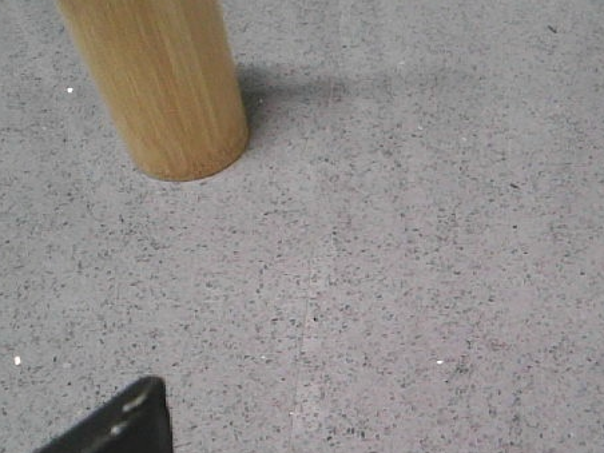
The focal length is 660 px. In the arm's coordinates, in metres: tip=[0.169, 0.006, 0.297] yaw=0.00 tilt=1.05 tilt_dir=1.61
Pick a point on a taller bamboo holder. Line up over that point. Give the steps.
Taller bamboo holder: pixel (146, 28)
Going straight down, the gripper lands: below the image
Gap right in the image ~ -0.130 m
Gap up in the image ~ 0.244 m
Image right, in the arm's axes = (cos(yaw), sin(yaw)) = (cos(0.00), sin(0.00)) = (1.000, 0.000)
Image up, in the arm's axes = (-sin(yaw), cos(yaw)) = (0.000, 1.000)
Move = gap right * image right + gap up * image up = -0.130 * (1.000, 0.000) + 0.244 * (0.000, 1.000) = (-0.130, 0.244) m
New position = tip + move = (0.169, 0.006) + (-0.130, 0.244) = (0.039, 0.250) m
Distance to move = sqrt((-0.130)**2 + 0.244**2) = 0.276 m
Lined up before the move (within 0.02 m)? 0.276 >= 0.02, so no
